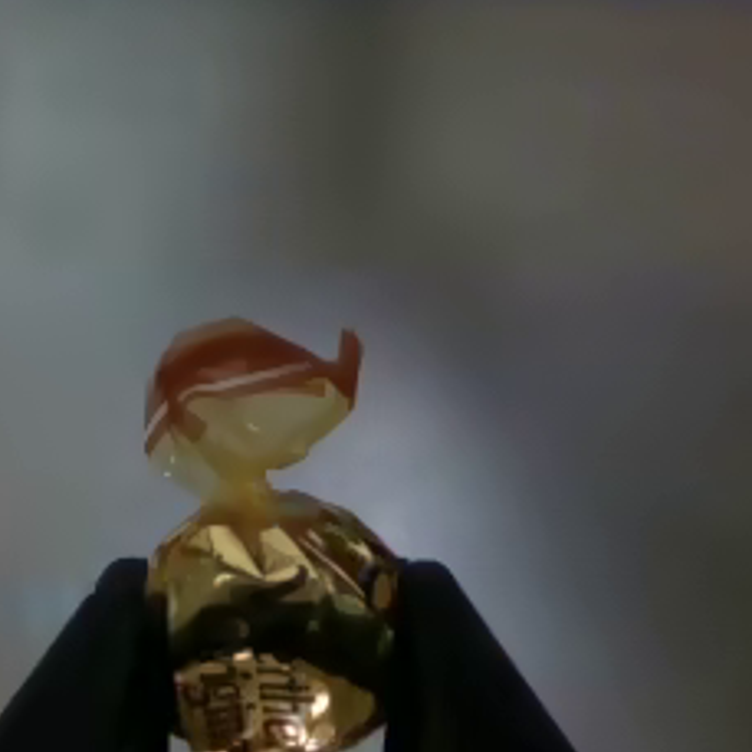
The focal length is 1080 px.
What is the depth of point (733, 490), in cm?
22.5
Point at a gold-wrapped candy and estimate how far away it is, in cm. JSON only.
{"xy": [257, 582], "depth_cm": 8.2}
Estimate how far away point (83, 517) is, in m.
0.228
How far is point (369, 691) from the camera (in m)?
0.081
